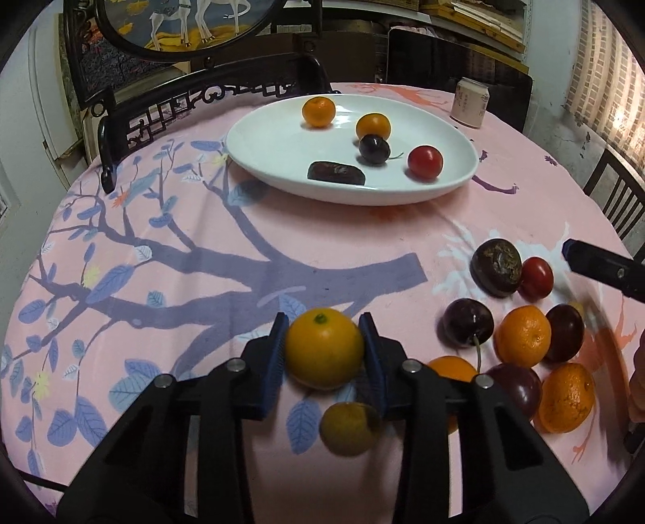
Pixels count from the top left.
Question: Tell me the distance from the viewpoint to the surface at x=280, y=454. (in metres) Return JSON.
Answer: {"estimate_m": 0.085}

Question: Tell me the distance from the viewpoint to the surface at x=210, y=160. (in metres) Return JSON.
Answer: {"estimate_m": 0.238}

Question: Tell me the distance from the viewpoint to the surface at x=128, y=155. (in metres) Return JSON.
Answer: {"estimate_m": 0.272}

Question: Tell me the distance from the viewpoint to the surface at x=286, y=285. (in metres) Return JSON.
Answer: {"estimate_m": 0.145}

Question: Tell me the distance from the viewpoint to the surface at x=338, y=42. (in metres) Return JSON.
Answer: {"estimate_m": 0.773}

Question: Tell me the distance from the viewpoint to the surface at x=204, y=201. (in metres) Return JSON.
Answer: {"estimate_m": 0.193}

